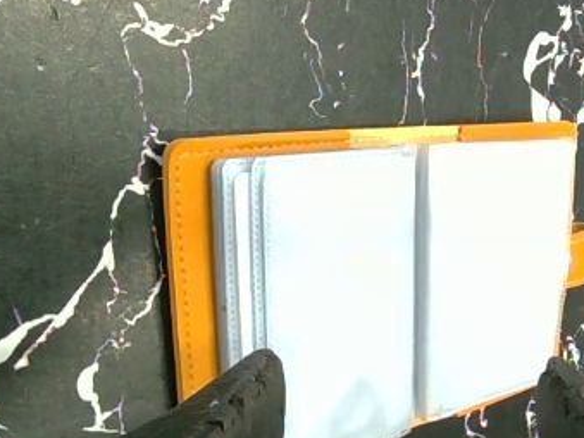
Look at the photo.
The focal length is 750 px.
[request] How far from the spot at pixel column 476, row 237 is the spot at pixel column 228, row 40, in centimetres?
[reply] The distance is about 10.1 centimetres.
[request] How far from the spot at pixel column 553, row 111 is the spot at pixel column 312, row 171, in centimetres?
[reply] The distance is about 11.9 centimetres.
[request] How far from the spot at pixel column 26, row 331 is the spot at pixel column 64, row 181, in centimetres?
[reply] The distance is about 3.7 centimetres.
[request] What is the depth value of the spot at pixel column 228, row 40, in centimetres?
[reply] Roughly 20.3 centimetres from the viewpoint.
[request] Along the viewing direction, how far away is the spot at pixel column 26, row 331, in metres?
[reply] I'd say 0.187 metres.
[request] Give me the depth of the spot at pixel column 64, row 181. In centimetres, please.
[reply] Maybe 18.7 centimetres.
